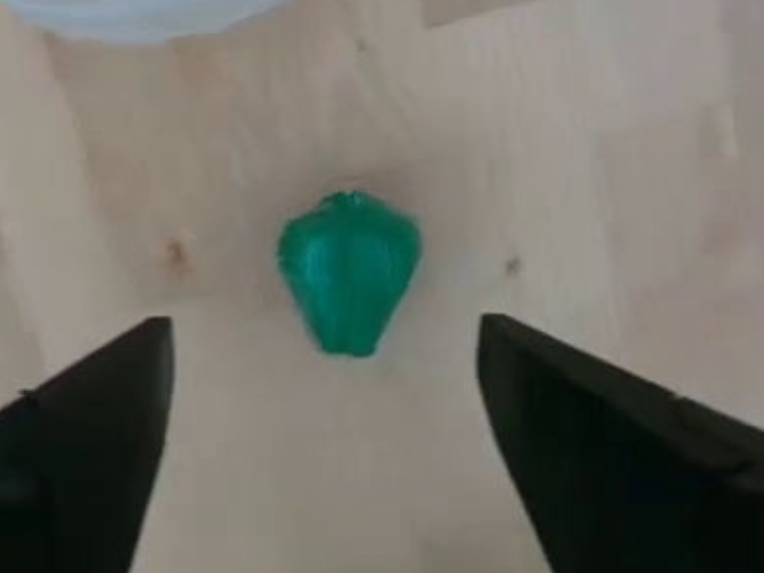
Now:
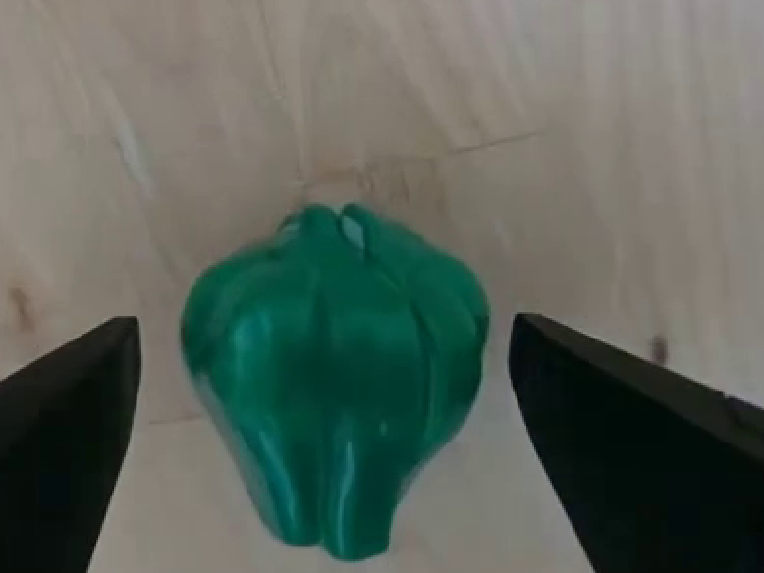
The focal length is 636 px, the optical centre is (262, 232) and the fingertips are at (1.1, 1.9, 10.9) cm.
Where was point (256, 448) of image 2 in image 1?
[316, 303]
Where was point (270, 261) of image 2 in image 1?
[319, 217]
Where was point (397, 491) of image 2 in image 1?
[381, 327]
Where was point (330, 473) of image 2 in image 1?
[349, 315]
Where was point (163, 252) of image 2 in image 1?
[253, 219]
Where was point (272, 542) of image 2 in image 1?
[317, 354]
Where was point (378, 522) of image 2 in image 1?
[372, 334]
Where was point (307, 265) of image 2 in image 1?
[338, 216]
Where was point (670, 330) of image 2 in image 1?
[520, 255]
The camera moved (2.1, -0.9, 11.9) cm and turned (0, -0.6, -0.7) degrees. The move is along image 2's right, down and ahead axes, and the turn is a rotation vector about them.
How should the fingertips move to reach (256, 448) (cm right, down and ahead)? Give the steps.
Match in image 1: (316, 303)
Lens distortion: small
Corrected for the turn = (316, 303) rotated by (0, 0.6, 0.7) degrees = (322, 304)
Disparity in y = 304 − 448 = -144 px
Pixels from centre = 304 − 232 = 72 px
Depth = (focal length × move down − pixels from centre × move ahead) ÷ disparity = (636 × (-0.9) − 72 × 11.9) ÷ (-144) = (-572.4 − 856.8) ÷ (-144) = -1429.2 ÷ (-144) = 9.9 cm
Right of the camera = (x − centre x) × depth ÷ focal length = (256 − 262) × 9.9 ÷ 636 = -0.1 cm
Down from the camera = (y − centre y) × depth ÷ focal length = (448 − 232) × 9.9 ÷ 636 = 3.4 cm
Offset = (right, down, depth) − fingertips = (-0.1, 3.4, 9.9) − (1.1, 1.9, 10.9) = (-1.2, 1.5, -1.0) cm
Would closing now pinch that exact spot? maybe
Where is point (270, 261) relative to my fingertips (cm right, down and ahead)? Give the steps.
Match in image 1: (319, 217)
Lens distortion: small
Corrected for the turn = (319, 217) rotated by (0, 0.6, 0.7) degrees = (326, 218)
Disparity in x = 326 − 270 = 56 px
Pixels from centre = 326 − 262 = 64 px
Depth = (focal length × move right − pixels from centre × move ahead) ÷ disparity = (636 × 2.1 − 64 × 11.9) ÷ 56 = (1335.6 − 761.6) ÷ 56 = 574 ÷ 56 = 10.2 cm
Right of the camera = (x − centre x) × depth ÷ focal length = (270 − 262) × 10.2 ÷ 636 = 0.1 cm
Down from the camera = (y − centre y) × depth ÷ focal length = (261 − 232) × 10.2 ÷ 636 = 0.5 cm
Offset = (right, down, depth) − fingertips = (0.1, 0.5, 10.2) − (1.1, 1.9, 10.9) = (-1.0, -1.4, -0.7) cm
Would closing now pinch that exact spot? maybe
